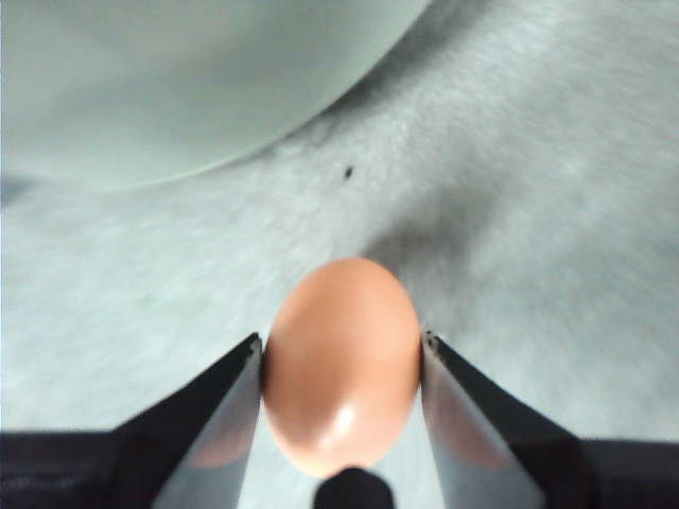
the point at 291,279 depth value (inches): 6.7
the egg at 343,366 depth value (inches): 4.2
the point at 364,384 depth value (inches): 4.2
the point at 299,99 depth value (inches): 4.6
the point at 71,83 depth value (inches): 4.0
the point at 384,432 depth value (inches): 4.4
